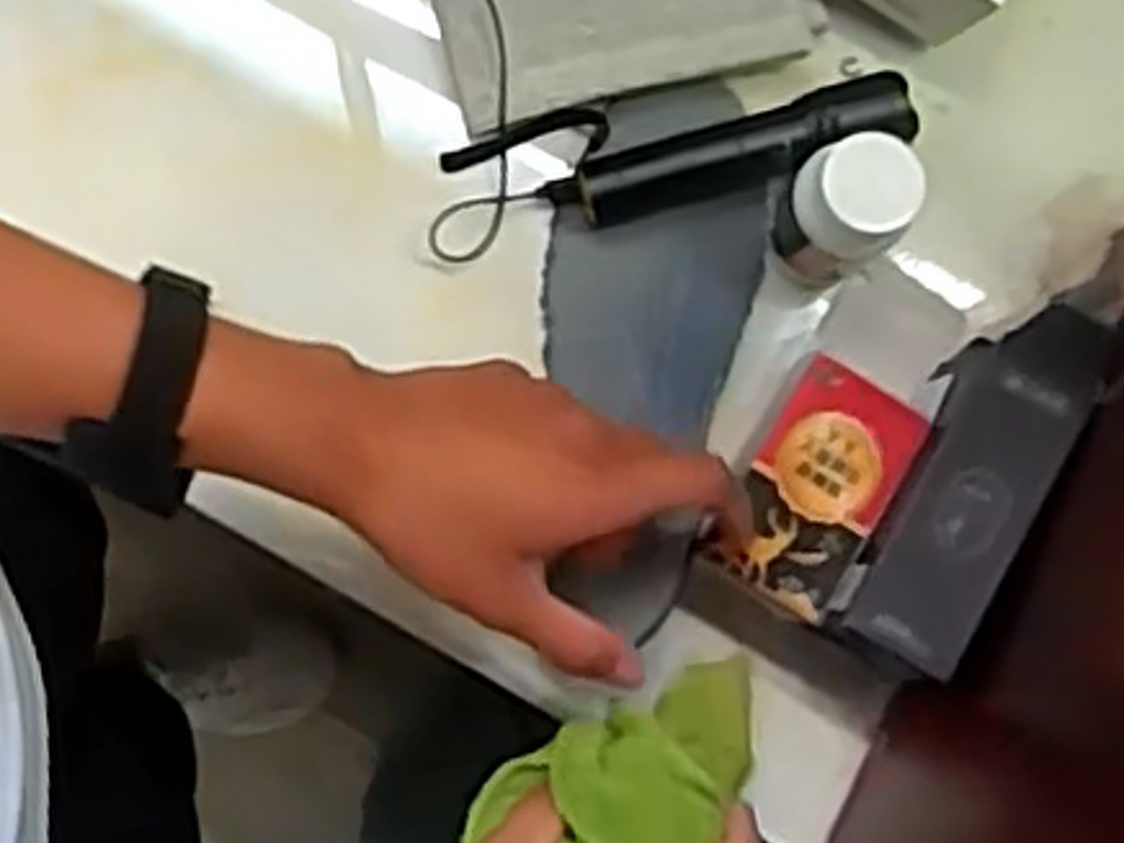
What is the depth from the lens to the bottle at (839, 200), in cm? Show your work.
Edge pixels: (773, 252), (920, 159)
True size across the line of sight ≈ 6.8 cm
Size in pixels = √((920 − 773)² + (252 − 159)²) = 174 px
Focal length ≈ 1480 px
Depth = focal length × true size / size in pixels = 1480 × 6.8 / 174 = 57.8 cm
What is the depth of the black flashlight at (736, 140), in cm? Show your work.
Edge pixels: (555, 201), (913, 101)
True size across the line of sight ≈ 15.7 cm
Size in pixels = √((913 − 555)² + (201 − 101)²) = 372 px
Depth = focal length × true size / size in pixels = 1480 × 15.7 / 372 = 62.5 cm
